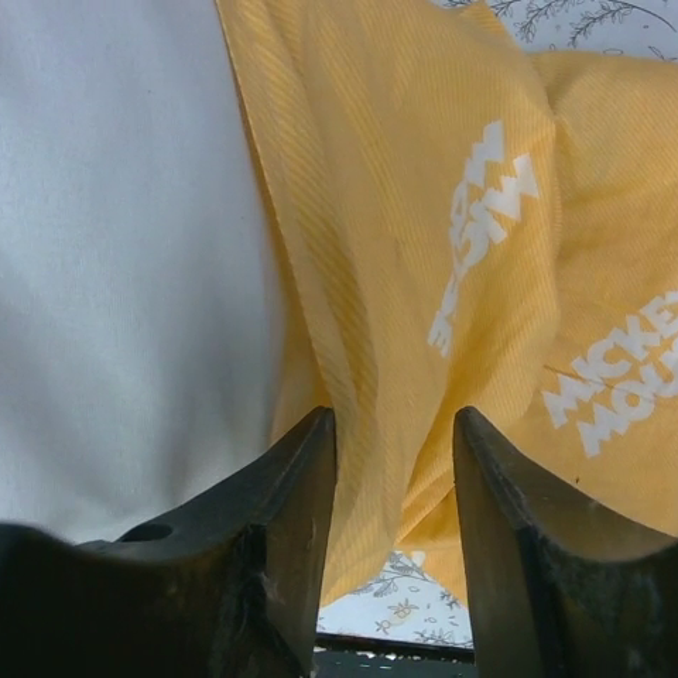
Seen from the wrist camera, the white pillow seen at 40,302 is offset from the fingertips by 2.5 in left.
